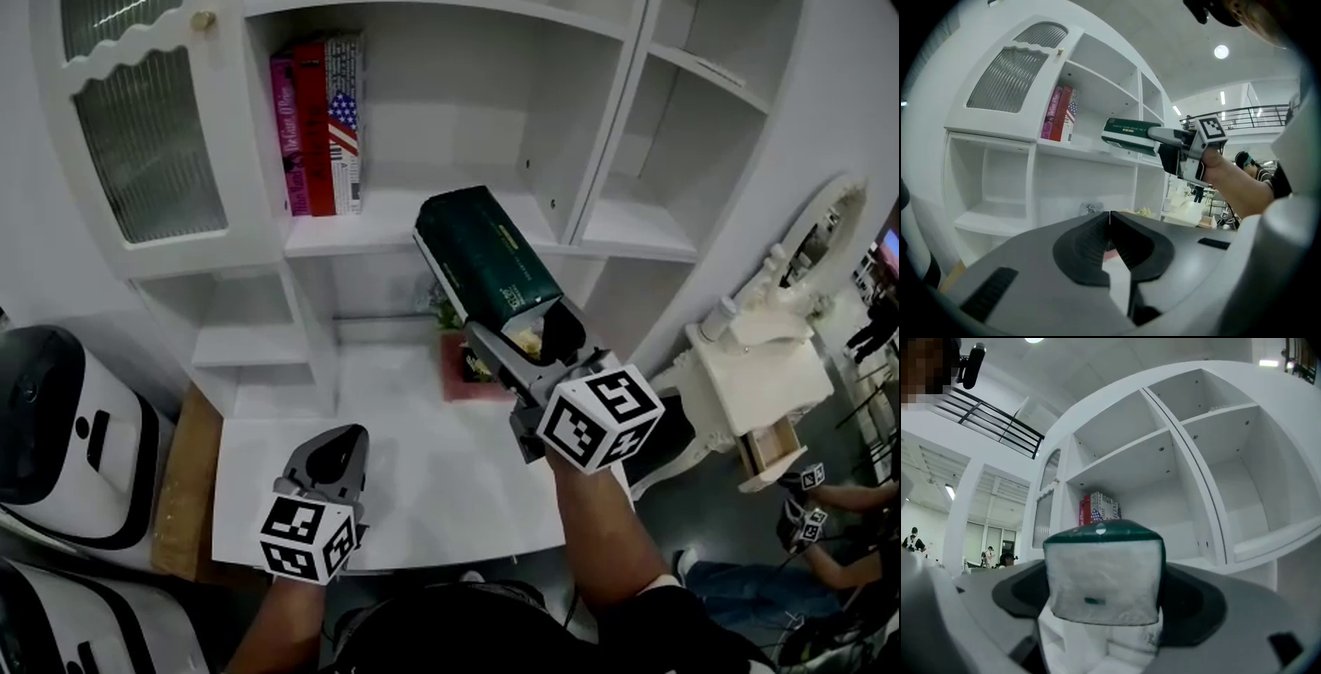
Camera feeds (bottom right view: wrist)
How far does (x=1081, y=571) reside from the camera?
7.7 centimetres

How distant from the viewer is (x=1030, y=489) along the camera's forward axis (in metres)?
1.515

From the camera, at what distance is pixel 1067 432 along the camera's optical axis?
124.1cm

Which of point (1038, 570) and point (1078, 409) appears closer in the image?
point (1038, 570)

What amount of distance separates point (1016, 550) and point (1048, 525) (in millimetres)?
6347

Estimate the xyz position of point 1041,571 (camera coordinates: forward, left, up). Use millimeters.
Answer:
(78, 57, -54)

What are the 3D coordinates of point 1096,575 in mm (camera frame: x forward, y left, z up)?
(77, 10, -52)

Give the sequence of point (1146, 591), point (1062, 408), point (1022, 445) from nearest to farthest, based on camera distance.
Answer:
point (1146, 591) → point (1022, 445) → point (1062, 408)

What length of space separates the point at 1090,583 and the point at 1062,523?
1.090 ft

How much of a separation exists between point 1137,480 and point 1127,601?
1.419 ft

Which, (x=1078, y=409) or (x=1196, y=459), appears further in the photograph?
(x=1078, y=409)

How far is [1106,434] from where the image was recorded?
571 millimetres

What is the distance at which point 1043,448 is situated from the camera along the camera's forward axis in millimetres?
1713

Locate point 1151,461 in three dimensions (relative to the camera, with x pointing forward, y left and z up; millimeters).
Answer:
(354, -134, 147)

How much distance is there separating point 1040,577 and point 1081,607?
4.2 cm

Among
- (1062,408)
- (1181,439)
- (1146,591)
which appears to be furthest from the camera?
(1062,408)

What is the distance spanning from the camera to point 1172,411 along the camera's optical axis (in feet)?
1.375

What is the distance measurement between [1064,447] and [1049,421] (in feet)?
13.028

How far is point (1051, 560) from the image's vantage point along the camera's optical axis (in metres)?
0.079

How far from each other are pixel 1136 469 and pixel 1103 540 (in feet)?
1.189

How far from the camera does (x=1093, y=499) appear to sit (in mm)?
422

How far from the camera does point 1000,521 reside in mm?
3878

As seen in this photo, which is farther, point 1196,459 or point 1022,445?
point 1022,445
